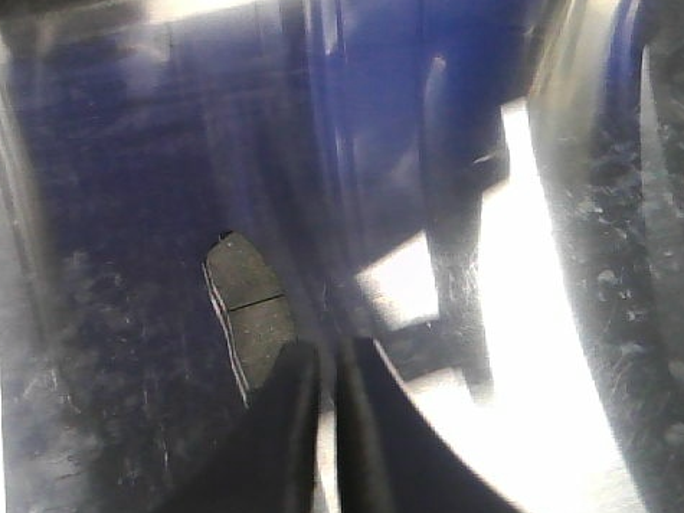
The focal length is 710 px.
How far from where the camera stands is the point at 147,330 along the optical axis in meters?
0.365

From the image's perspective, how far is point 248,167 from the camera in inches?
17.38

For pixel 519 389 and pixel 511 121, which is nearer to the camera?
pixel 519 389

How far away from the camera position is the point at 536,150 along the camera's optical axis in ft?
1.577

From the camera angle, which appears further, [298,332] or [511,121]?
[511,121]

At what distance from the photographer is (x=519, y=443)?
352 millimetres

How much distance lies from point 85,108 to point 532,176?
29.5 cm

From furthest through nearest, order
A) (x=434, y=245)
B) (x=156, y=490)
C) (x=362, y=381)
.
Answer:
1. (x=434, y=245)
2. (x=156, y=490)
3. (x=362, y=381)

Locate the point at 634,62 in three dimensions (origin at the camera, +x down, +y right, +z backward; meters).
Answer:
(-0.152, 0.229, -0.557)

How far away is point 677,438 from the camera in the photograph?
0.363m

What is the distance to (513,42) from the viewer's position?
55.6 centimetres

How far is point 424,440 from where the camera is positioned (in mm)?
87

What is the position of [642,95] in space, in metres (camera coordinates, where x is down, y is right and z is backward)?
(-0.120, 0.225, -0.531)

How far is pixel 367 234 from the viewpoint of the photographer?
419mm

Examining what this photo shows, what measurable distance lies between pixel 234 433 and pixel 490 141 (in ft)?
1.384

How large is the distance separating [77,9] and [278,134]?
0.645ft

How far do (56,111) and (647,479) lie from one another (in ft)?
1.307

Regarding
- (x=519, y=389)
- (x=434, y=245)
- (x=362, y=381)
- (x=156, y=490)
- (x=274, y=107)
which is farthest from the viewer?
(x=274, y=107)

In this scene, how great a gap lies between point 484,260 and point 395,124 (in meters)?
0.121

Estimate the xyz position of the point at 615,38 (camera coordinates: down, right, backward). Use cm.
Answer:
(-17.8, 22.2, -57.4)

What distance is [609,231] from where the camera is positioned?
442mm

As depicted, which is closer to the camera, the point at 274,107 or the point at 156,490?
the point at 156,490

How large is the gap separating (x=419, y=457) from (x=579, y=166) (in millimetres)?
428
